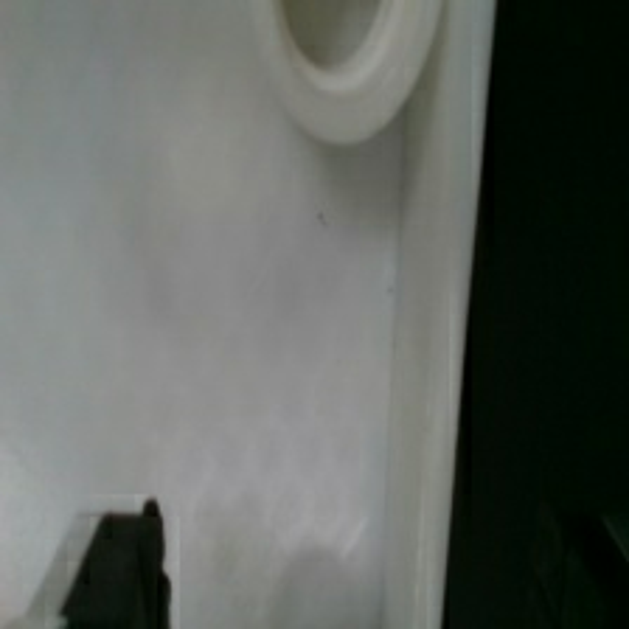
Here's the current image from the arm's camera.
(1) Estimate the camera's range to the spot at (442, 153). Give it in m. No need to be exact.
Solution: Roughly 0.11 m.
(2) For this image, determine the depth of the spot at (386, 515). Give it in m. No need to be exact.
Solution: The spot at (386, 515) sits about 0.13 m away.
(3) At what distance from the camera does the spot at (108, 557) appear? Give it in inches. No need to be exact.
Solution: 3 in or so.
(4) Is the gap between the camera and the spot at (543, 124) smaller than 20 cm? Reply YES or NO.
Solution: YES
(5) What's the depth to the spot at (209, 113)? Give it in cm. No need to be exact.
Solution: Looks like 10 cm.
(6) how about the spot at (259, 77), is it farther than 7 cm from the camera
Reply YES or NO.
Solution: YES
